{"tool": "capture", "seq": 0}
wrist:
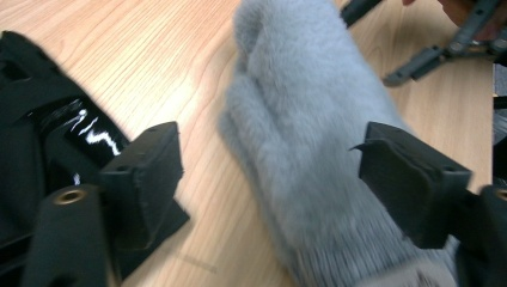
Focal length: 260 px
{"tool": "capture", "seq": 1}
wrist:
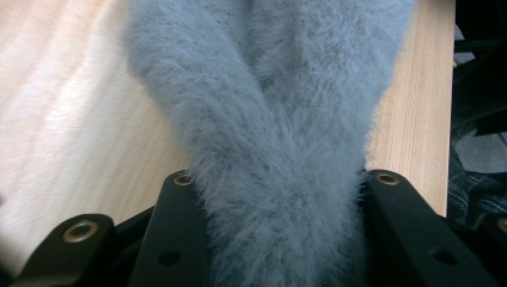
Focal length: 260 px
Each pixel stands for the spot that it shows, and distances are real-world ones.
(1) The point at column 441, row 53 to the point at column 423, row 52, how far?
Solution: 2.1 centimeters
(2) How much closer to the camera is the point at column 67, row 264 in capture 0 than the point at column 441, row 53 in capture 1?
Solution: 16.0 centimeters
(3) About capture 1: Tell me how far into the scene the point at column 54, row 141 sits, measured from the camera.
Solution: 10.9 centimeters
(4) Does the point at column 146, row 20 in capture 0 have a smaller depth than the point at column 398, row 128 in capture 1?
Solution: no
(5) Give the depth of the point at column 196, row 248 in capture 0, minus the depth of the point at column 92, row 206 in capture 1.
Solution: 4.7 centimeters
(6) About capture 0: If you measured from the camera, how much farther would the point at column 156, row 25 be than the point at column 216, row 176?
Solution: 5.0 centimeters
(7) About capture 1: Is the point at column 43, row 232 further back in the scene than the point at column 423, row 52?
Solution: no
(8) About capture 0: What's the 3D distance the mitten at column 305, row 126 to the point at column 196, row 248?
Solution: 9.8 centimeters
